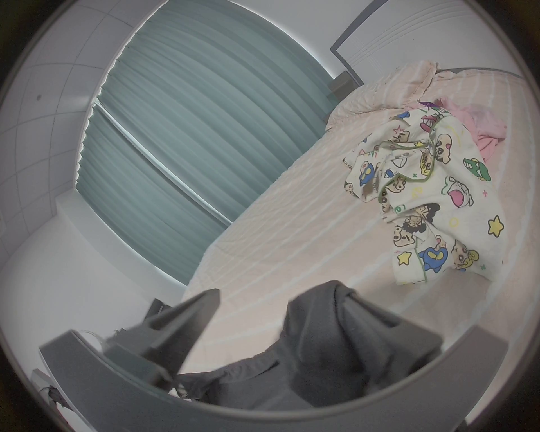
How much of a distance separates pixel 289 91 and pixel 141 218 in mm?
2273

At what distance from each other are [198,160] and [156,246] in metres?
1.454

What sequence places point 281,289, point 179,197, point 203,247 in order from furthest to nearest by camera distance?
point 203,247, point 179,197, point 281,289

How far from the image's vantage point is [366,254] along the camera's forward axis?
8.76 inches

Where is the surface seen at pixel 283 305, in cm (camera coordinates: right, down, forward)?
(3.0, 19.2, 28.5)

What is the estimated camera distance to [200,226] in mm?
1649

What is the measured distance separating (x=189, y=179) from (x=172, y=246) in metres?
1.054

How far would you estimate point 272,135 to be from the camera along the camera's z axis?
124.1 centimetres

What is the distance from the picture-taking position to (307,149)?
51.49 inches

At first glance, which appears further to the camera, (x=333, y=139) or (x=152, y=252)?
(x=152, y=252)

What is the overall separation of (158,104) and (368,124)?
5.810 ft

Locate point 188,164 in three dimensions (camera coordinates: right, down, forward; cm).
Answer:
(-82.6, -52.4, 131.8)

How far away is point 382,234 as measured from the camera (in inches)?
8.60

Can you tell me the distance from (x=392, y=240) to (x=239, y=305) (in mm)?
421

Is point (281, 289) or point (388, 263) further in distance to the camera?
point (281, 289)

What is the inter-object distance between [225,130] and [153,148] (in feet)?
2.698

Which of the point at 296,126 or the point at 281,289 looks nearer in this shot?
the point at 281,289

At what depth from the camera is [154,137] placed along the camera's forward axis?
1.153 metres

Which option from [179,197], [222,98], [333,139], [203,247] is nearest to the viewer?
[333,139]

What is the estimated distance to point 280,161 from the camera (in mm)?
1351

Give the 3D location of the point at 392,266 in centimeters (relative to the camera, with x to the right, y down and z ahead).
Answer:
(18.5, 7.6, 17.2)

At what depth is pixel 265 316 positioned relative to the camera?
29.5cm

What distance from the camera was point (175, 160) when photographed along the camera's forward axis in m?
1.284
